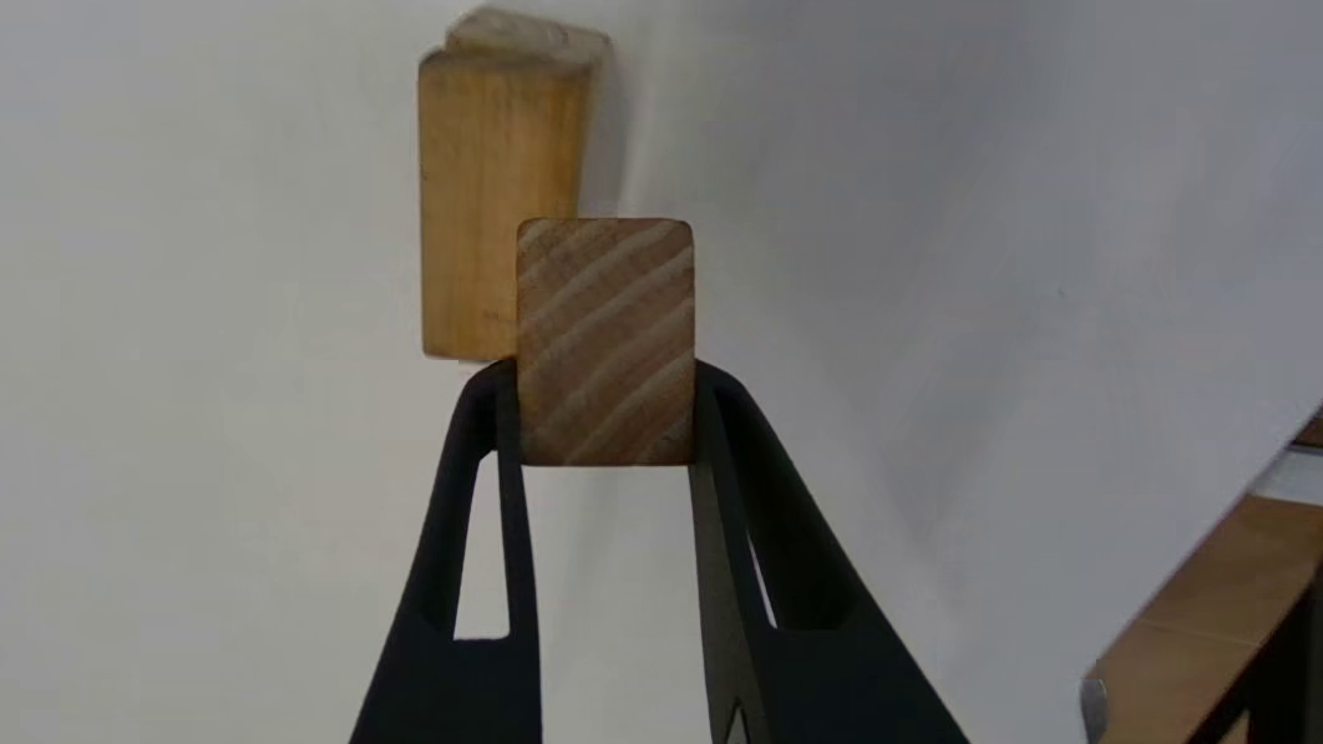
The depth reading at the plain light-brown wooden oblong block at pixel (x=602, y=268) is eleven centimetres.
